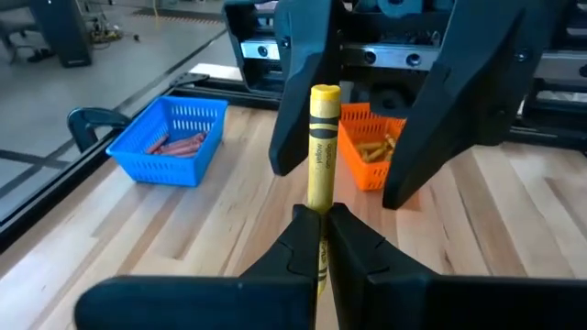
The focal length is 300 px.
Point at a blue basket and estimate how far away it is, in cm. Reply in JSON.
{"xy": [178, 115], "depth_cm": 47.6}
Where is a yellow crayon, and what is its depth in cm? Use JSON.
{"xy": [325, 95], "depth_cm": 8.3}
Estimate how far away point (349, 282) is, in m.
0.071
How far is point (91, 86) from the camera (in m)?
2.518
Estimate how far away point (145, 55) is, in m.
3.144
